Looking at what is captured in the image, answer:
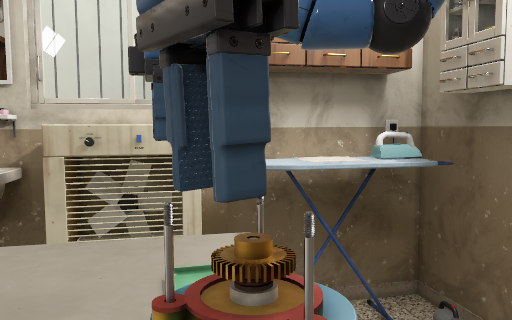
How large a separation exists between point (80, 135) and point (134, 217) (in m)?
0.442

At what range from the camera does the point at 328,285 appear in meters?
2.555

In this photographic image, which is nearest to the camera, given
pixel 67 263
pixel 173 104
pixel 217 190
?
pixel 217 190

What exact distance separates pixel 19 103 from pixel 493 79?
2.194m

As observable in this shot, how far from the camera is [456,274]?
2.323m

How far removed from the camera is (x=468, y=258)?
2.228 m

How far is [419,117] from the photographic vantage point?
2.602 m

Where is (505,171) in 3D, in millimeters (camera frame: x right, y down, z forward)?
(1154, 53, 1974)

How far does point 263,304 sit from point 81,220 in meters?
2.125

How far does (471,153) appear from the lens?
2.189 meters

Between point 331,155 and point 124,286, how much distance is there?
193.6 cm

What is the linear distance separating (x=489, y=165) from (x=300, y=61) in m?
1.051

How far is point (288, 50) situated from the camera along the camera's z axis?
2.127 meters

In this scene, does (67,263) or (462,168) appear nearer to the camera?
(67,263)

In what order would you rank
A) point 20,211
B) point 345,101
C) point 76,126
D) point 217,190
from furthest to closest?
point 345,101 > point 20,211 > point 76,126 > point 217,190

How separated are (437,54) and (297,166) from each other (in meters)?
1.147

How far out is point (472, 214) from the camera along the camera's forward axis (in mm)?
2192

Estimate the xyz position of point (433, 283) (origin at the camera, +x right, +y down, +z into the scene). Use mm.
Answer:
(1050, 730, 2524)

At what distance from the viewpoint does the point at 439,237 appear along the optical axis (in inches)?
96.80

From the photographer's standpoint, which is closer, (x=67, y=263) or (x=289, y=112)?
(x=67, y=263)

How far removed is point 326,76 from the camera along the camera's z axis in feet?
8.051

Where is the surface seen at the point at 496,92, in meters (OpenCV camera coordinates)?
(1.136, -0.319, 2.016)

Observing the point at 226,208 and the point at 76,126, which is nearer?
the point at 76,126
